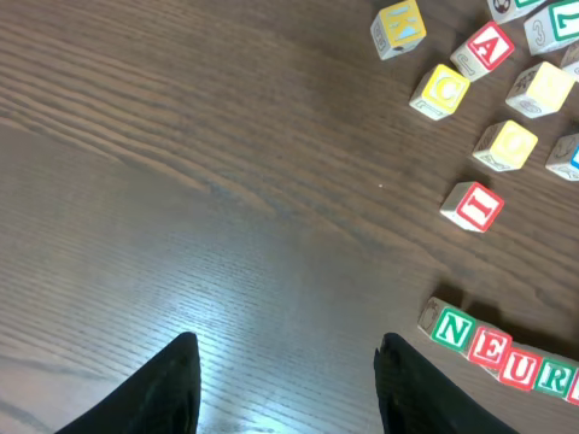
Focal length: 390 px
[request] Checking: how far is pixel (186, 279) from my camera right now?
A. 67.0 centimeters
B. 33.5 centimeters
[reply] B
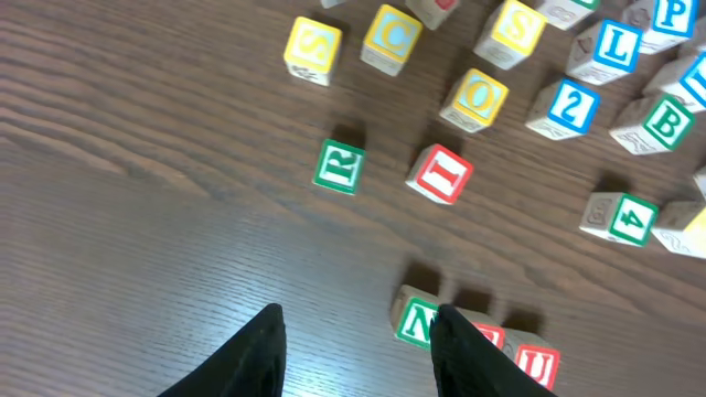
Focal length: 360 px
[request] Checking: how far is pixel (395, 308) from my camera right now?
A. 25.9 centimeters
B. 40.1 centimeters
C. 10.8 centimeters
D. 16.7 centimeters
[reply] A
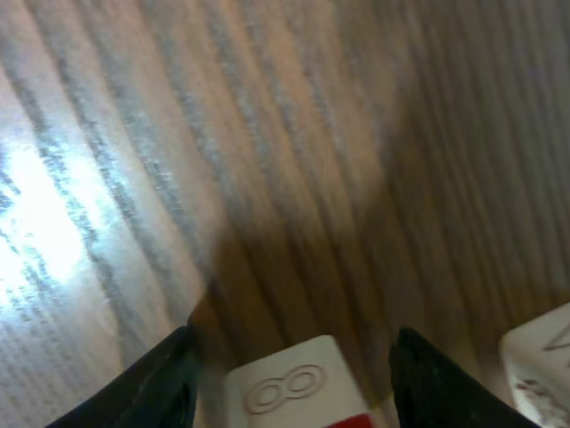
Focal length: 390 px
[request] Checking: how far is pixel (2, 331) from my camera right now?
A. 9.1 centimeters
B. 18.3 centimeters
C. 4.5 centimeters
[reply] A
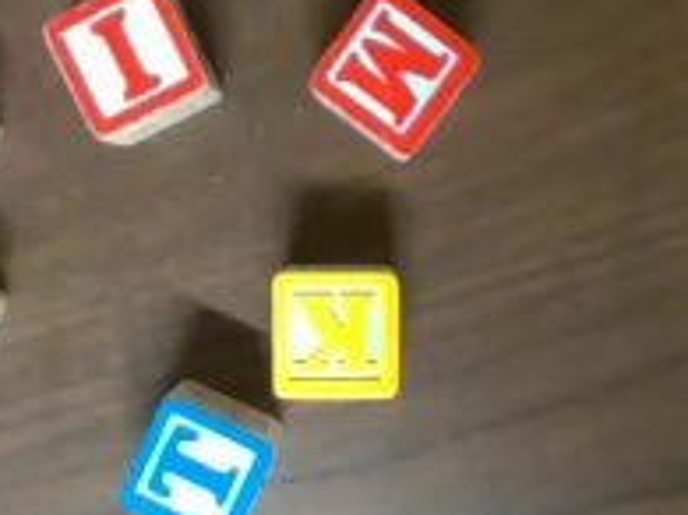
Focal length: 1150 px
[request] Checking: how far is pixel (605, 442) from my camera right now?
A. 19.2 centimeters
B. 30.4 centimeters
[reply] B
